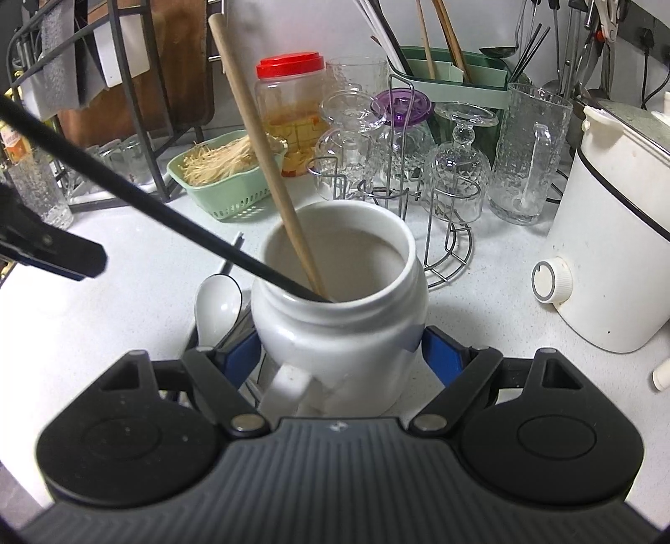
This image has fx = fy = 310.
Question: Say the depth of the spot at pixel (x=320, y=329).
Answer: I'd estimate 0.104 metres.

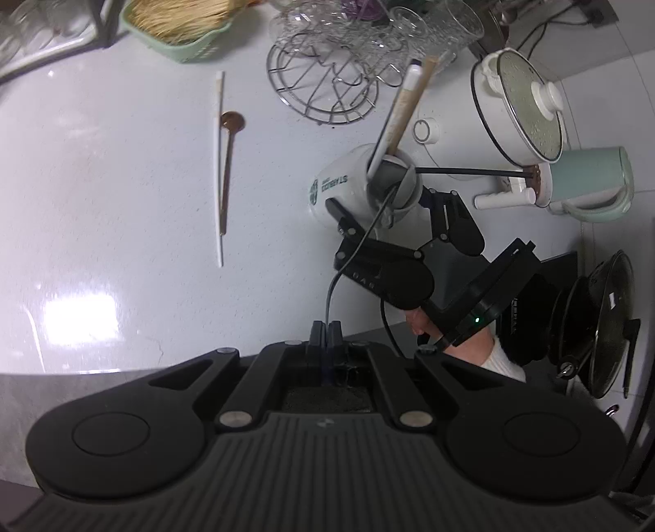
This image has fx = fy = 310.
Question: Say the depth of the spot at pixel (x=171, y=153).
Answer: I'd estimate 0.311 metres.

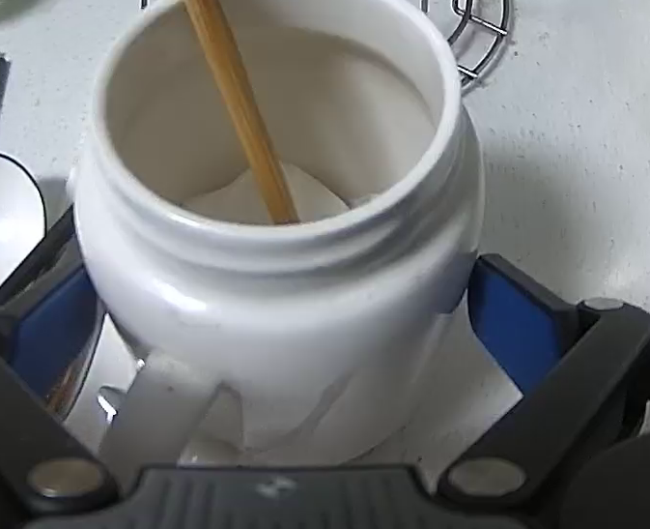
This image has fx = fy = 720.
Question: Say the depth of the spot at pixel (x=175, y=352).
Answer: I'd estimate 0.113 metres.

